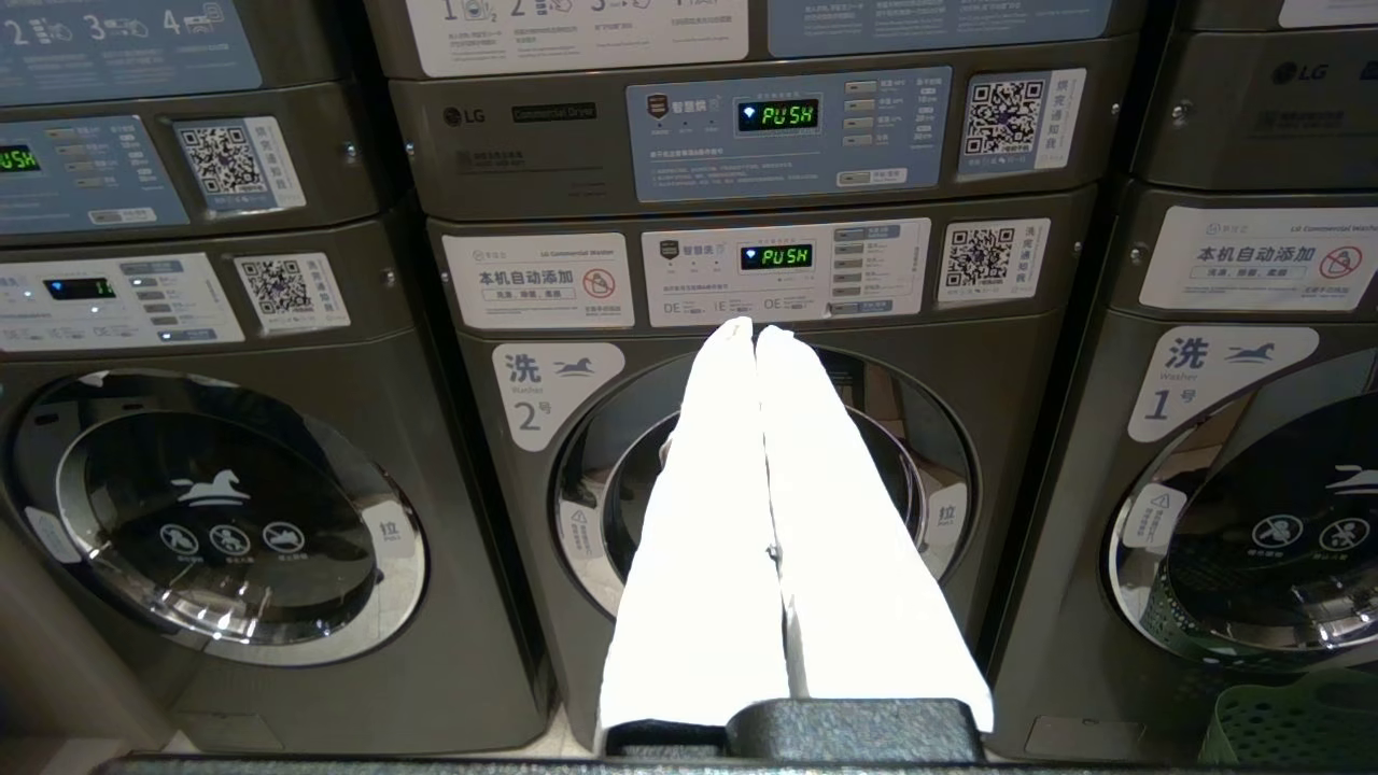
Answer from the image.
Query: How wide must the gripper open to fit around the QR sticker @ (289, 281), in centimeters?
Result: 9.6 cm
